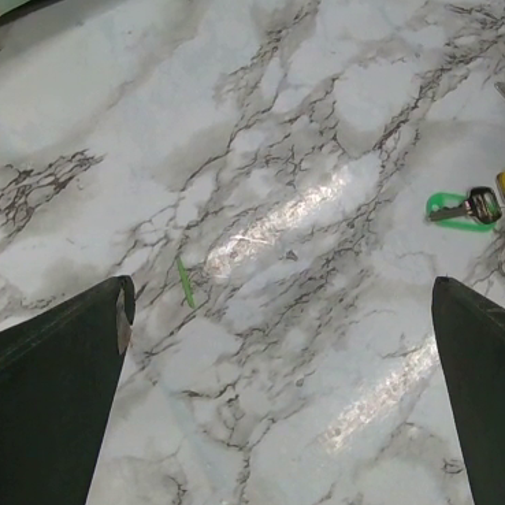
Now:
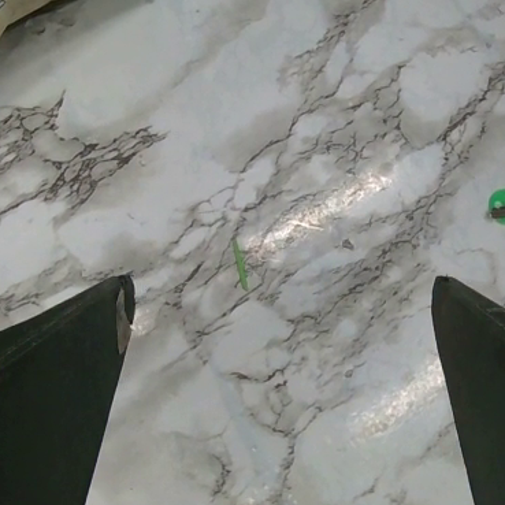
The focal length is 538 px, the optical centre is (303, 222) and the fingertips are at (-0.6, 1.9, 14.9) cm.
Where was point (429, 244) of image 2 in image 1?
[370, 250]
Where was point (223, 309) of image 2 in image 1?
[171, 328]
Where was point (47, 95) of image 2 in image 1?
out of view
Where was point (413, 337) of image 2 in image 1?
[361, 342]
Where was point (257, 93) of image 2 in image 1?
[194, 111]
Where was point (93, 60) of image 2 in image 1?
[24, 86]
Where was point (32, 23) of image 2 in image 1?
out of view
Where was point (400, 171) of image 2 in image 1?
[339, 181]
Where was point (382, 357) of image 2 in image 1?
[332, 364]
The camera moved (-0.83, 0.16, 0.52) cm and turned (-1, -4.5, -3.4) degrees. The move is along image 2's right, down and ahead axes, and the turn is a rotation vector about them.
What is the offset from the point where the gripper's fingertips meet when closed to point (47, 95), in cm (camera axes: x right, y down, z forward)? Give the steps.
Match in image 1: out of view, so can't triangulate
Estimated depth ≈ 28.6 cm
Right of the camera ≈ -13.8 cm
Down from the camera ≈ -6.9 cm
From the fingertips = (right, down, depth) - fingertips = (-13.8, -6.9, 28.6) - (-0.6, 1.9, 14.9) = (-13.2, -8.8, 13.7) cm
If I closed now, would that point be between the fingertips? no
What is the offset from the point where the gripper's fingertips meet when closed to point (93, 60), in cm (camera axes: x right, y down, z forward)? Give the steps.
Match in image 1: (24, 86)
Lens distortion: small, but the shift is too small to rely on once the turn is undone
Estimated depth ≈ 29.4 cm
Right of the camera = (x - centre x) · depth / focal length = (93 - 303) · 29.4 / 538 = -11.5 cm
Down from the camera = (y - centre y) · depth / focal length = (60 - 222) · 29.4 / 538 = -8.9 cm
From the fingertips = (right, down, depth) - fingertips = (-11.5, -8.9, 29.4) - (-0.6, 1.9, 14.9) = (-10.9, -10.8, 14.5) cm
If I closed now, would that point be between the fingertips? no
